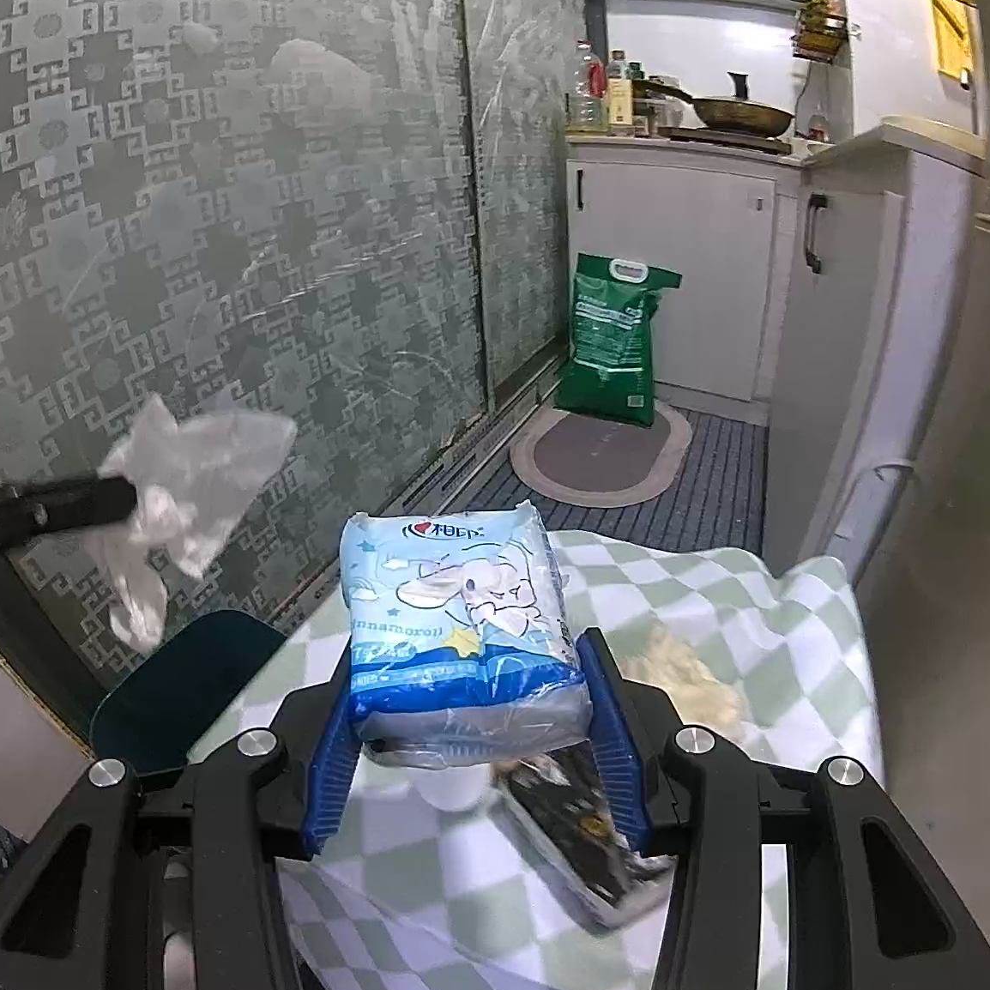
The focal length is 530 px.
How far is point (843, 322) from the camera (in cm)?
45.6
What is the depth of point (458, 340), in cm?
94.2
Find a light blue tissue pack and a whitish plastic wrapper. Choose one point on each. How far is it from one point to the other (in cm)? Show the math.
Light blue tissue pack: pixel (464, 654), depth ≈ 10.3 cm
Whitish plastic wrapper: pixel (197, 473), depth ≈ 18.3 cm
Gap across the image ≈ 11.3 cm
Depth gap = 18.3 - 10.3 = 8.0 cm
Straight-line distance = √(gap across the image² + depth gap²) = √(11.3² + 8.0²) = 13.8 cm
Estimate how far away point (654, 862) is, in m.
0.138
